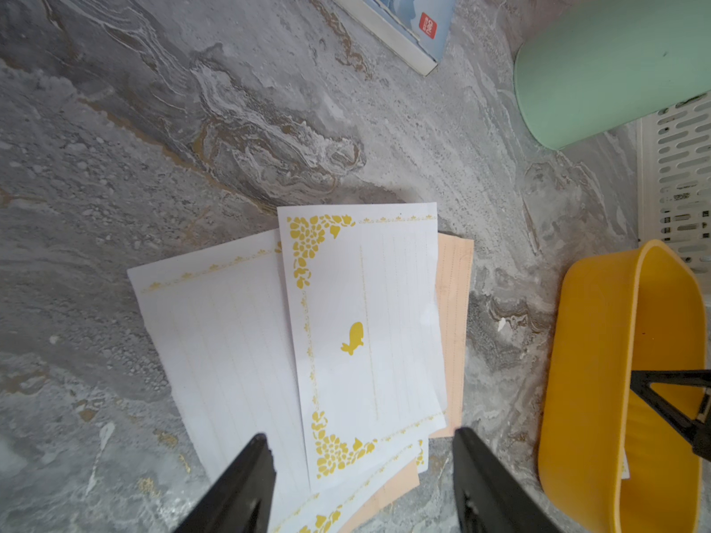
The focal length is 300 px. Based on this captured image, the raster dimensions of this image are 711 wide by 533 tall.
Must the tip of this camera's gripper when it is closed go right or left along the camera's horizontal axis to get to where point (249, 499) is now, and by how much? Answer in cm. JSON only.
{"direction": "left", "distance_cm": 2.9}

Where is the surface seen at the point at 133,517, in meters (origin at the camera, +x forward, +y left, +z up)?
(0.134, 0.099, -0.105)

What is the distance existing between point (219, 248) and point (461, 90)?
0.22 metres

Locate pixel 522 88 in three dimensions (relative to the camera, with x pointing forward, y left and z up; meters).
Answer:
(0.271, -0.152, 0.152)

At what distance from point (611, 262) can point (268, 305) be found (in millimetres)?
276

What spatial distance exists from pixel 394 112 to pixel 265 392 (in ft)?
0.62

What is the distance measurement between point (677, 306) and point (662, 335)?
3.3 centimetres

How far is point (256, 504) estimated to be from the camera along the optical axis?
7.8 cm

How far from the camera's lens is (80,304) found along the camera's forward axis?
132 millimetres

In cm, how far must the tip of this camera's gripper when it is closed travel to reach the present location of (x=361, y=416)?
9.0

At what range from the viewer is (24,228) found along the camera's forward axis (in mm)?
126

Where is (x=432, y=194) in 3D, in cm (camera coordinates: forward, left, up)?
(22.3, -5.8, 5.0)

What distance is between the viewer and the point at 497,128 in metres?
0.26

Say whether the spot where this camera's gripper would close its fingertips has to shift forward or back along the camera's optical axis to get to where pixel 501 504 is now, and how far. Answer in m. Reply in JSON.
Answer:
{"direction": "back", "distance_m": 0.032}

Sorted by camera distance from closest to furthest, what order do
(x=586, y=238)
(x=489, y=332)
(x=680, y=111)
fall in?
1. (x=489, y=332)
2. (x=586, y=238)
3. (x=680, y=111)

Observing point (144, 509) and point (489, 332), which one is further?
point (489, 332)

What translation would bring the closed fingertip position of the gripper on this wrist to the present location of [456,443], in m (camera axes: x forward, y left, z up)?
(-0.004, -0.028, 0.002)

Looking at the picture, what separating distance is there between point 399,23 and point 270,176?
132 millimetres

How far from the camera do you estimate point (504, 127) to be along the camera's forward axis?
0.871 feet

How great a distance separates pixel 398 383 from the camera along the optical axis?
0.19 meters

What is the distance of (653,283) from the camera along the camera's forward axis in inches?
11.41

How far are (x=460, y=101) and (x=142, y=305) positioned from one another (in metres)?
0.25

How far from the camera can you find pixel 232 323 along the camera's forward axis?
0.507 feet

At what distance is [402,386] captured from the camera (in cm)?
19.0

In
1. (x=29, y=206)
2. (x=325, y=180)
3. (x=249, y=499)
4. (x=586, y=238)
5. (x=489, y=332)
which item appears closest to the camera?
(x=249, y=499)

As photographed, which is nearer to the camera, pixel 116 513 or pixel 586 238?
pixel 116 513

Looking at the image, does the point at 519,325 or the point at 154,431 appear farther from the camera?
the point at 519,325
